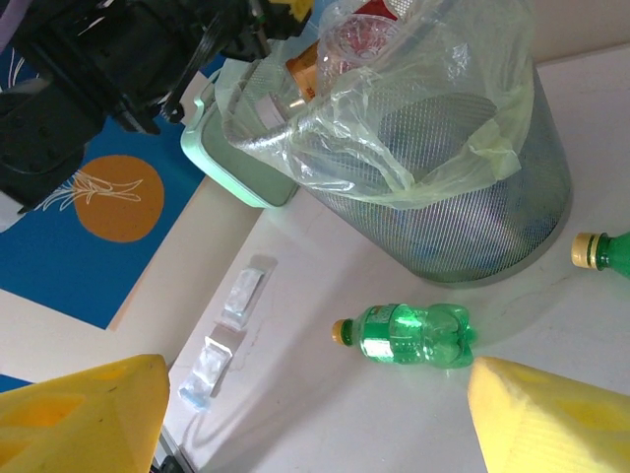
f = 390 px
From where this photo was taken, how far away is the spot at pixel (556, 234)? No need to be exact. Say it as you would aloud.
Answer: fifteen inches
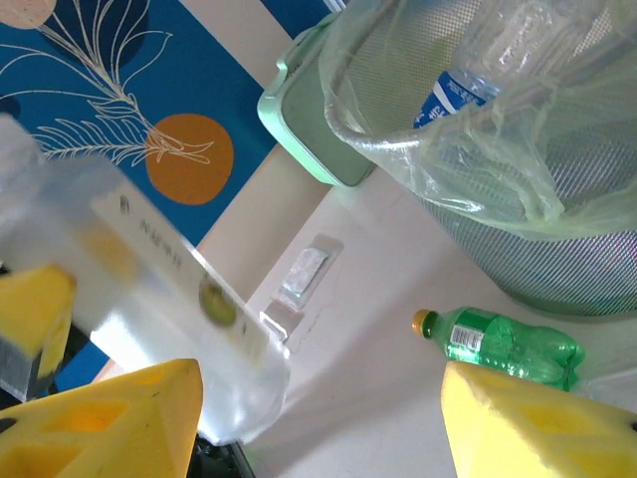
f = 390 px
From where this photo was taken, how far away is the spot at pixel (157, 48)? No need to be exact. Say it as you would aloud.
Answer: twenty-five inches
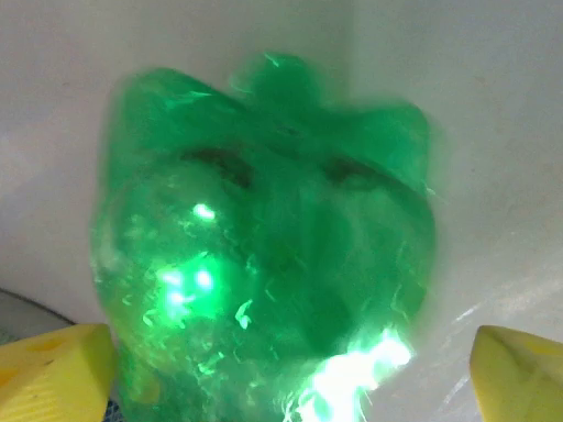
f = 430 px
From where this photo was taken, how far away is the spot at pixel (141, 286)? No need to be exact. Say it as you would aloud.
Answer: three inches
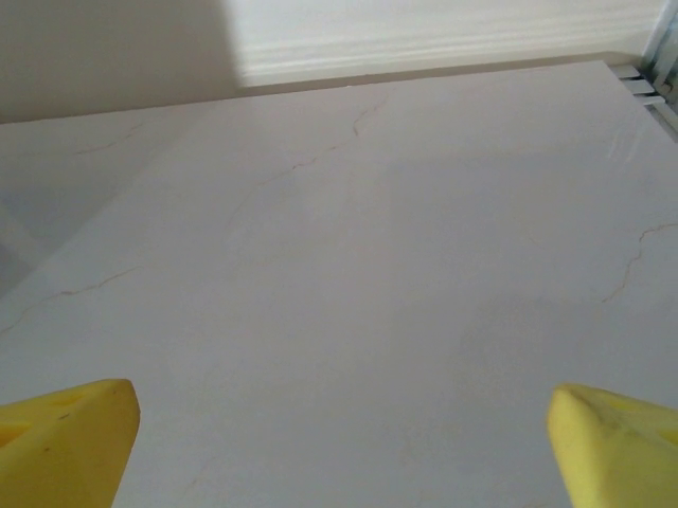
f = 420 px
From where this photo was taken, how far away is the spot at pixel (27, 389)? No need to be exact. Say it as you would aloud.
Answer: nine inches
